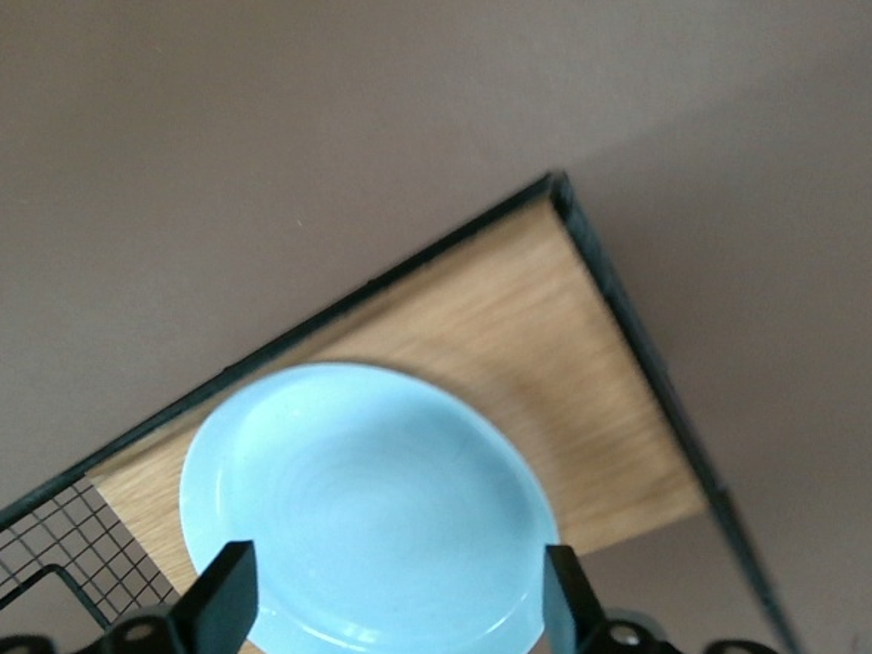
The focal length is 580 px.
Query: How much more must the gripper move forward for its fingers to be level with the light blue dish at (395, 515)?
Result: approximately 11.2cm
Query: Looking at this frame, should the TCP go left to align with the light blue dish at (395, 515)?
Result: yes
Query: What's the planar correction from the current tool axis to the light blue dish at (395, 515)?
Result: left: 1.1cm, then down: 3.0cm
